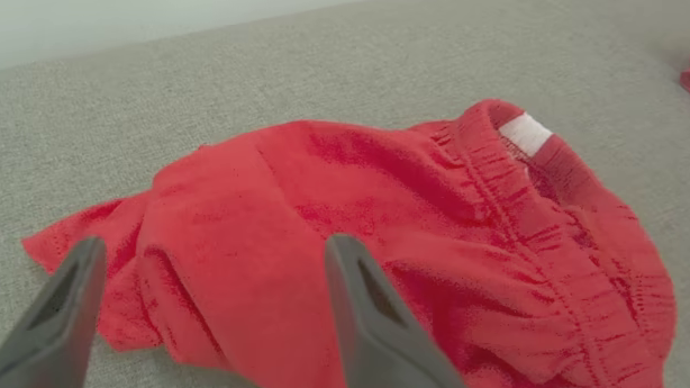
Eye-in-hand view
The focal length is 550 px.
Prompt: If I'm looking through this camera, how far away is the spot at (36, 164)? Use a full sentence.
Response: The spot at (36, 164) sits 25.2 centimetres from the camera.

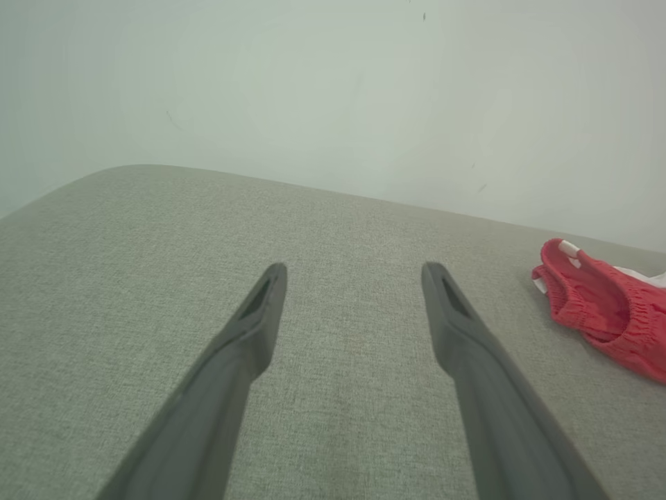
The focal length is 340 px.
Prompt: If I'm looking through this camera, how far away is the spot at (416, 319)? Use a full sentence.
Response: The spot at (416, 319) sits 25.8 centimetres from the camera.

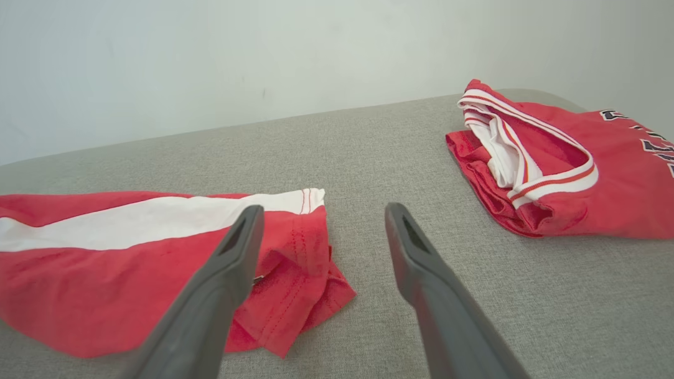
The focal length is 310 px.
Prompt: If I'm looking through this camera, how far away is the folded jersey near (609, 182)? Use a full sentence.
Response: The folded jersey near (609, 182) sits 21.4 centimetres from the camera.

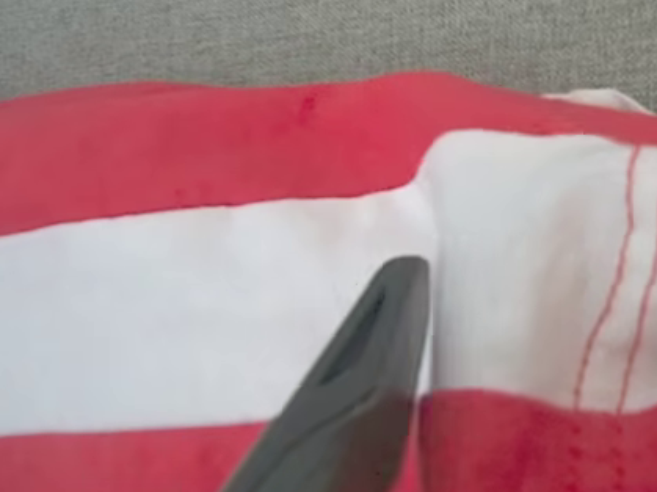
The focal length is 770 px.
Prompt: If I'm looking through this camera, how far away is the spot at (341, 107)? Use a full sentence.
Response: The spot at (341, 107) sits 14.5 centimetres from the camera.

